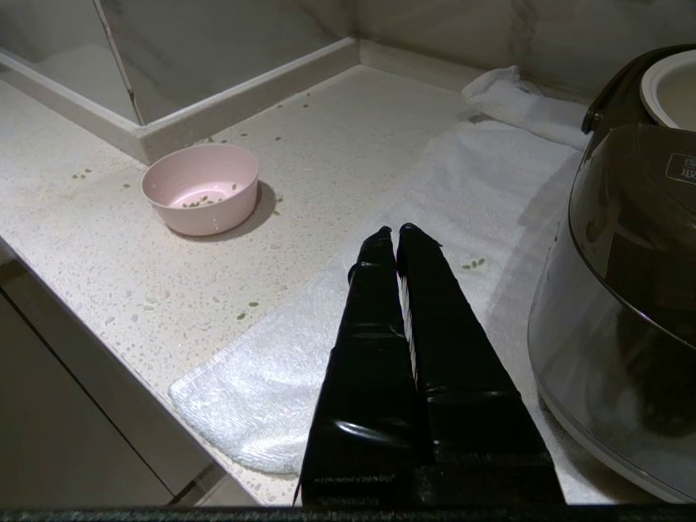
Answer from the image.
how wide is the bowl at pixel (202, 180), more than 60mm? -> Yes.
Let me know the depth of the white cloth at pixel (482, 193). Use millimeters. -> 508mm.
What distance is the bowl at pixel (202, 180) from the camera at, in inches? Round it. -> 21in.
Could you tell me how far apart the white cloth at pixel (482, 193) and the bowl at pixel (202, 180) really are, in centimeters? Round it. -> 32cm.
